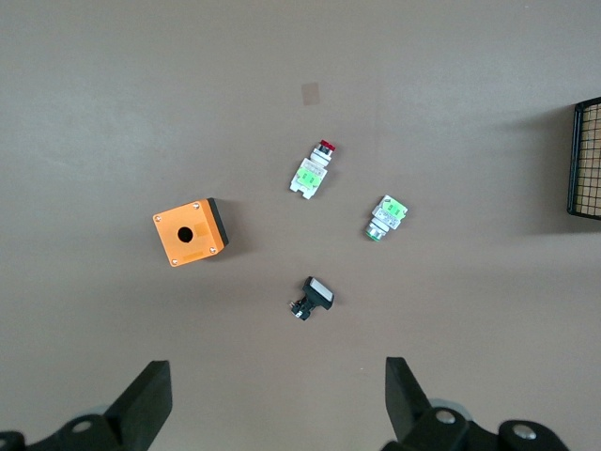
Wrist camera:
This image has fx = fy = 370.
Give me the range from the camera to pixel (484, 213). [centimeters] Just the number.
53.6
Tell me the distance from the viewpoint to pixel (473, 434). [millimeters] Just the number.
101
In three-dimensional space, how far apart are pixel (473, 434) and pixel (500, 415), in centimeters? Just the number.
61.4
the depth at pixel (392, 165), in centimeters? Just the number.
52.9
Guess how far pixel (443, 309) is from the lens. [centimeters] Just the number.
56.4
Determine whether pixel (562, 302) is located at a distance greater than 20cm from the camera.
yes
